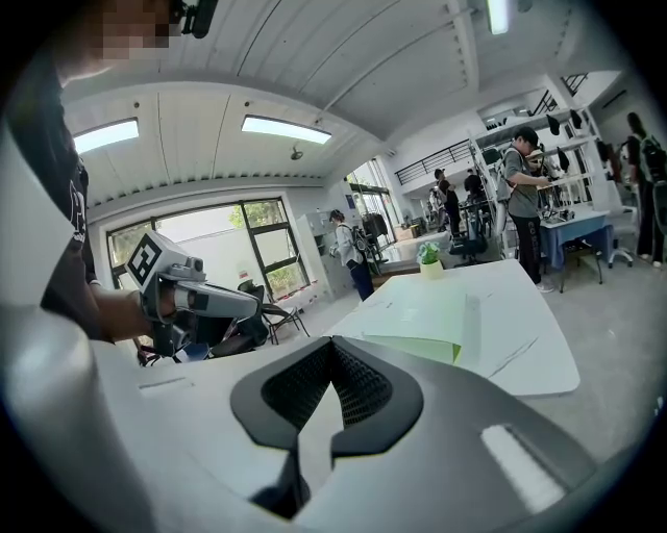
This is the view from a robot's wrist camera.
What's the z-distance of the spot at pixel [250, 166] from the camera, in centimeters? Answer in a sentence. Answer: It's 234 centimetres away.
Next, the distance between the spot at pixel [459, 230] and the spot at pixel [348, 203]. [centimeters] Tell me briefly. Answer: Roughly 307 centimetres.
What's the depth of the spot at pixel [201, 218] in this frame, in centimeters? Answer in a sentence. Answer: That's 238 centimetres.
What's the depth of the spot at pixel [263, 186] in this frame, in centimeters? Tell me briefly. Answer: Estimated at 287 centimetres.
